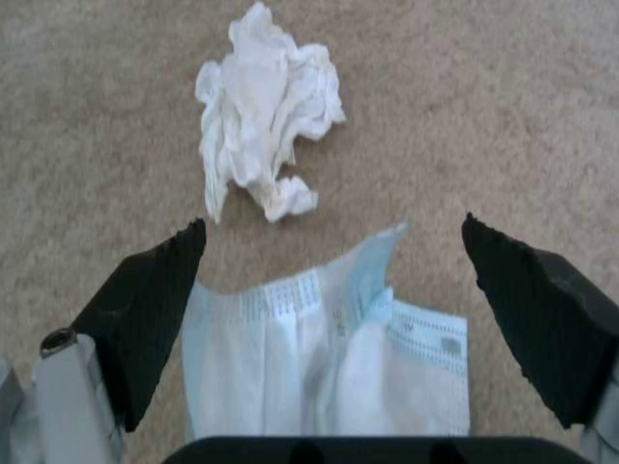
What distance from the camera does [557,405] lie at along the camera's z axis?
0.261 ft

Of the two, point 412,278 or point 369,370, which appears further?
point 412,278

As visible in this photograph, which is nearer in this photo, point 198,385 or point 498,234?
point 498,234

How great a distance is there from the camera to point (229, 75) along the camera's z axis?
18.3cm

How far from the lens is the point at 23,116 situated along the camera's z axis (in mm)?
209

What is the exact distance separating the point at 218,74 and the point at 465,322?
0.167 metres

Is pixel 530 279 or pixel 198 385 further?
pixel 198 385

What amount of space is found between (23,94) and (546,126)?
343mm

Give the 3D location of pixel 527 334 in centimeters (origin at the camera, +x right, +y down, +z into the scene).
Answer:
(6.2, 2.2, 8.9)

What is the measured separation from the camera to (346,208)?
0.166 metres

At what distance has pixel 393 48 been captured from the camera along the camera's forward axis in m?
0.223

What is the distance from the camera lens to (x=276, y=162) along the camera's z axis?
16.2 centimetres

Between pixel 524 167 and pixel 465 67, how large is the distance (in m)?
0.070

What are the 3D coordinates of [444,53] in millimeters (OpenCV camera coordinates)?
(94, -94, 218)

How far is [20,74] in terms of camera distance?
0.230 metres

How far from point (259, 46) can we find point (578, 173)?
18.6 cm

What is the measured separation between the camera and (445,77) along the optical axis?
20.8cm

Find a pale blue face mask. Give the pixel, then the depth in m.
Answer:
[322, 360], 0.125 m
